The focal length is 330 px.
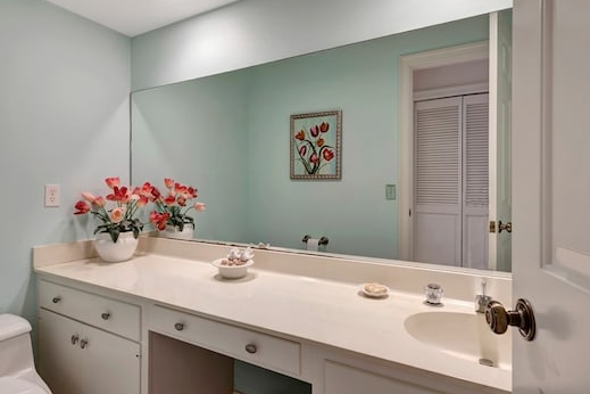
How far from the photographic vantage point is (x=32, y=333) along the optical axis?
1596 mm

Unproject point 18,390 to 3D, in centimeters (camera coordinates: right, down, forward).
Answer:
(-100, 69, 115)

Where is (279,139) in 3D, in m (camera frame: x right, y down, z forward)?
(-0.08, -0.29, 1.63)

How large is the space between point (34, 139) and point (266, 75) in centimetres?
118

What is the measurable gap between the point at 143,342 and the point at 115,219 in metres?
0.73

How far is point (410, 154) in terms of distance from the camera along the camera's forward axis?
133 centimetres

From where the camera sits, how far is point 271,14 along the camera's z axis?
5.00 feet

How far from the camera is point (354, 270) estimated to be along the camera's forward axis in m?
1.40

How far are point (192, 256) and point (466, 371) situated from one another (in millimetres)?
1418

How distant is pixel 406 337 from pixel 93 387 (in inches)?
52.0

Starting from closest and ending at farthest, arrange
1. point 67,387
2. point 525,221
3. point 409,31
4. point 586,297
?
point 586,297, point 525,221, point 409,31, point 67,387

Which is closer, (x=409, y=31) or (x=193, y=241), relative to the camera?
(x=409, y=31)

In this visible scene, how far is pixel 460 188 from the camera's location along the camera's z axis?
125 centimetres

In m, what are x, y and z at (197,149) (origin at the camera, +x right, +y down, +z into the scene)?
(-0.58, -0.28, 1.90)

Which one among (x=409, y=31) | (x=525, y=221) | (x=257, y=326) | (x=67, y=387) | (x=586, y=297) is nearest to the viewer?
(x=586, y=297)

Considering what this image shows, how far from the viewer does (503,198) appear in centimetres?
118

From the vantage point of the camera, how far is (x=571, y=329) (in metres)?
0.48

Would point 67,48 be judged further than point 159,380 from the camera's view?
Yes

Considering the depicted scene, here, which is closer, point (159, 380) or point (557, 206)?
point (557, 206)

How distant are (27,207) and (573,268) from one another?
6.48 ft

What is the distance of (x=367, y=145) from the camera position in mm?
1419

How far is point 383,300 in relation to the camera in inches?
47.9

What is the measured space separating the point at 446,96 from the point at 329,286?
860 millimetres
